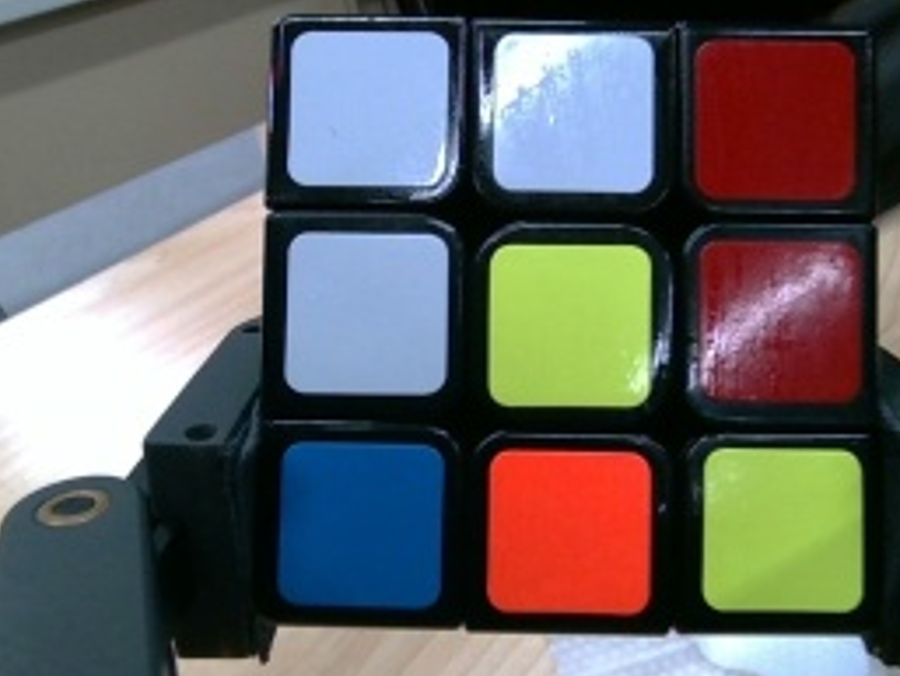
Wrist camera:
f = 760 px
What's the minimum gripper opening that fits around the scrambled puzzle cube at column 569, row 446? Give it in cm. 6.2 centimetres
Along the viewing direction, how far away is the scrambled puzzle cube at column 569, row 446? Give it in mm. 77 millimetres
